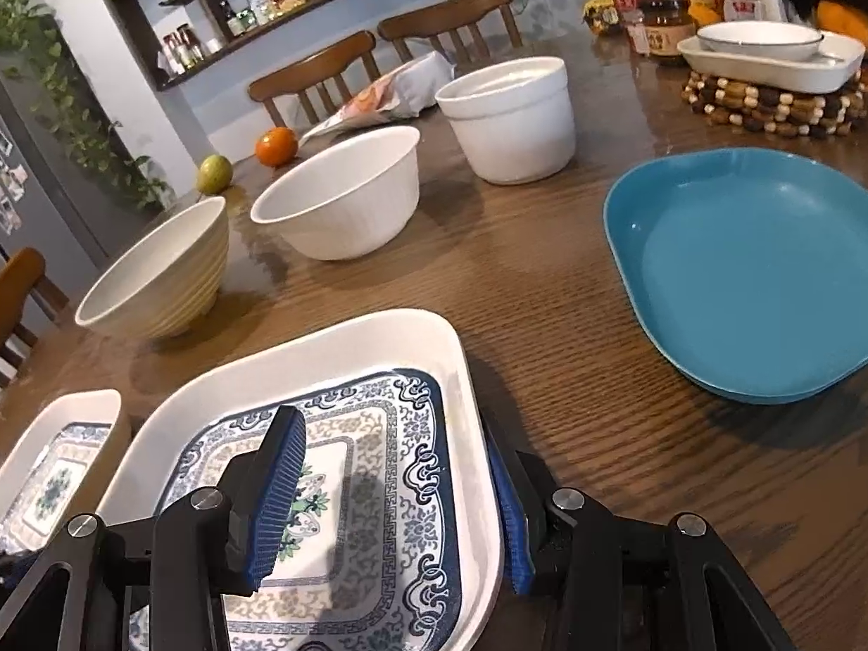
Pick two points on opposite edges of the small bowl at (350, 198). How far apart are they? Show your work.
True size ≈ 8.2 cm
Edge pixels: (280, 234), (416, 166)
Size in pixels = √((416 - 280)² + (234 - 166)²) = 152 px
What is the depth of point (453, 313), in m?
0.18
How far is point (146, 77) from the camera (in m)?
1.19
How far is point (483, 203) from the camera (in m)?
0.24
